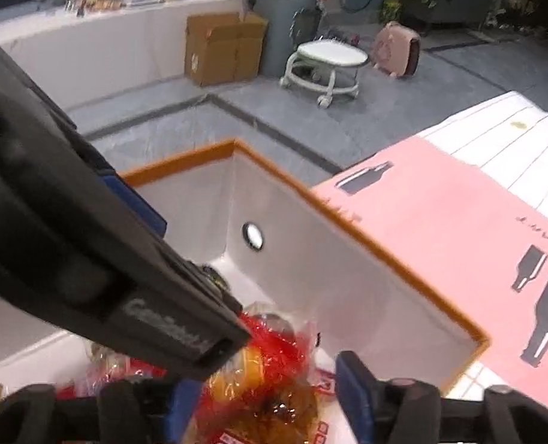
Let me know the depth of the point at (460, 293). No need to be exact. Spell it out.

Thirty-nine centimetres

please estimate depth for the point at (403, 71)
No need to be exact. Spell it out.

One hundred ninety-four centimetres

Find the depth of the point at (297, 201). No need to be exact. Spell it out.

Twenty-nine centimetres

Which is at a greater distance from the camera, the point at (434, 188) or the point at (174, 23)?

The point at (174, 23)

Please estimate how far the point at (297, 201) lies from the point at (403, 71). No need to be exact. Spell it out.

One hundred eighty-eight centimetres

